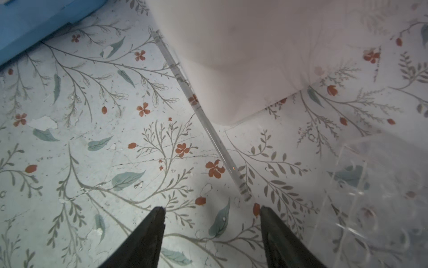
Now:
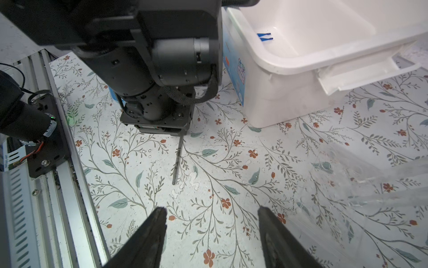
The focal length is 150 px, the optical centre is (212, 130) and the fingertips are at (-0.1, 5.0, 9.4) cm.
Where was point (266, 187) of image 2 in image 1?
[245, 239]
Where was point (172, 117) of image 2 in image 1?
out of view
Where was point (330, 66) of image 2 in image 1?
out of view
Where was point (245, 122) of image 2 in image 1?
[197, 104]
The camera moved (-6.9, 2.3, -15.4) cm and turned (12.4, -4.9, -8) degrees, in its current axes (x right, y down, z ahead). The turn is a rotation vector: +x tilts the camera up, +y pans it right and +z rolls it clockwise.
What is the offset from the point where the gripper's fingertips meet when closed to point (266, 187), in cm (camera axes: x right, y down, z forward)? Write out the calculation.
In image 1: (245, 239)
Lens distortion: small
Corrected for the turn = (245, 239) rotated by (-12.4, 4.9, 8) degrees = (246, 308)
Shift in y = 308 − 187 = 121 px
Pixels from centre = 308 − 130 = 178 px
Depth = (focal length × move down − pixels from centre × move ahead) / shift = (150 × 2.3 − 178 × (-15.4)) / 121 = (345 − (-2741.2)) / 121 = 3086.2 / 121 = 25.5 cm
Right of the camera ≈ 9.3 cm
Down from the camera ≈ 9.1 cm
Offset = (right, down, depth) − fingertips = (9.3, 9.1, 25.5) − (-0.1, 5.0, 9.4) = (9.4, 4.1, 16.1) cm
If I closed now, would that point be between the fingertips? no
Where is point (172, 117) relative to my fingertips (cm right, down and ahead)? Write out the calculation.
In image 1: out of view, so can't triangulate
Depth by eye ≈ 20.8 cm
Right of the camera = (x − centre x) × depth / focal length = (172 − 212) × 20.8 / 150 = -5.5 cm
Down from the camera = (y − centre y) × depth / focal length = (117 − 130) × 20.8 / 150 = -1.8 cm
Offset = (right, down, depth) − fingertips = (-5.5, -1.8, 20.8) − (-0.1, 5.0, 9.4) = (-5.4, -6.8, 11.4) cm
If I closed now, would that point be between the fingertips? no
